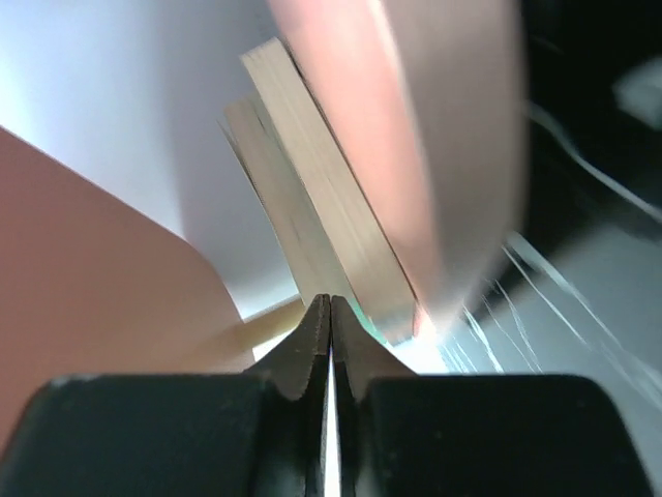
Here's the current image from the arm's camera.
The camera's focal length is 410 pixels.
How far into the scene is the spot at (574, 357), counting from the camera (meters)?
0.113m
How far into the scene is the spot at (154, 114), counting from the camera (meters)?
0.321m
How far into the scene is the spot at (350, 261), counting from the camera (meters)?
0.167m
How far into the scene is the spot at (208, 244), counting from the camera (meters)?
0.402m
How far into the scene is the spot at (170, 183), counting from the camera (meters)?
0.357m
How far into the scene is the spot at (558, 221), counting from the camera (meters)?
0.088m
